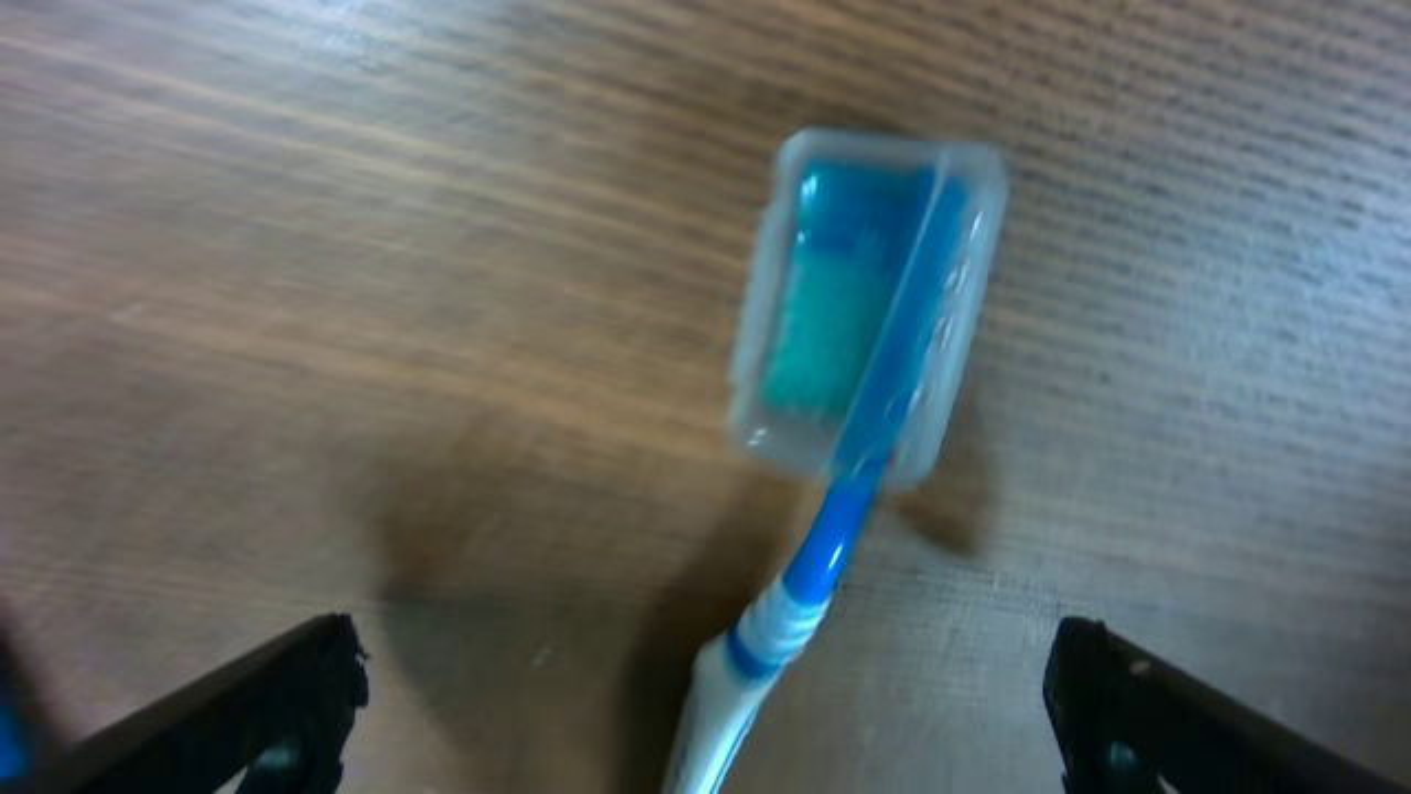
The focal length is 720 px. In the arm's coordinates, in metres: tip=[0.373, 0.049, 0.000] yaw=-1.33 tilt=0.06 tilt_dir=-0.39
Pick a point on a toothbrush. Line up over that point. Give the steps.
Toothbrush: at (741, 660)
Spot straight below the gripper: (697, 590)
Error right in the image ≈ 0.006 m
Error up in the image ≈ -0.008 m
Image right, in the arm's axes = (cos(yaw), sin(yaw)) = (cos(-1.33), sin(-1.33)) = (0.238, -0.971)
Image up, in the arm's axes = (-sin(yaw), cos(yaw)) = (0.971, 0.238)
Move = error right × image right + error up × image up = 0.006 × (0.238, -0.971) + (-0.008) × (0.971, 0.238) = (-0.006, -0.008) m
New position = tip + move = (0.373, 0.049) + (-0.006, -0.008) = (0.367, 0.041) m
Length of the move = √((-0.006)² + (-0.008)²) = 0.010 m
Lined up before the move (within 0.02 m)? 0.010 < 0.02, so yes
